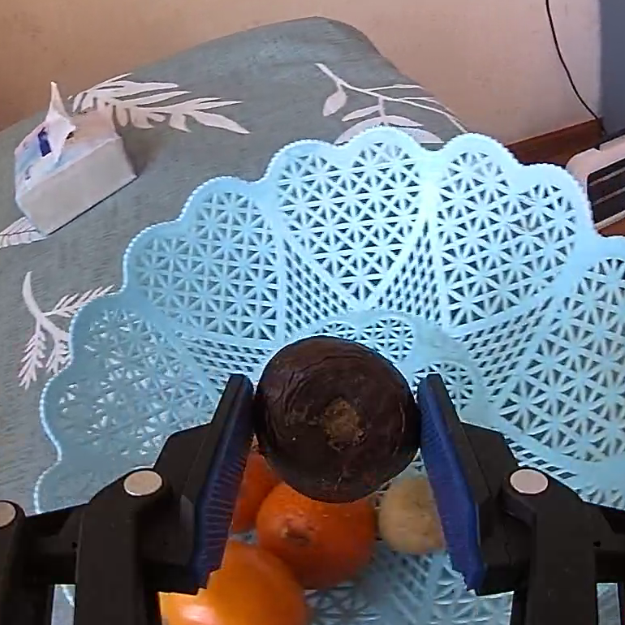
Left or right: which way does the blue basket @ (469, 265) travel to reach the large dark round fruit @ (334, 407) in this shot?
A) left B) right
A) left
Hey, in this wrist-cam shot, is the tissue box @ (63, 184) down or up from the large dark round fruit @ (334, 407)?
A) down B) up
B) up
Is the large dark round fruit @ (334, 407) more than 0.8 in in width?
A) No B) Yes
B) Yes
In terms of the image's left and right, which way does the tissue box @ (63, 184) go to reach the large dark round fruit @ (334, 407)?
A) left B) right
B) right
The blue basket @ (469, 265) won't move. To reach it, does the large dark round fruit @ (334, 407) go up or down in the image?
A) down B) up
B) up
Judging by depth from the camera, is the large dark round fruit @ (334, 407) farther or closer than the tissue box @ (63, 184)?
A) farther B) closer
B) closer
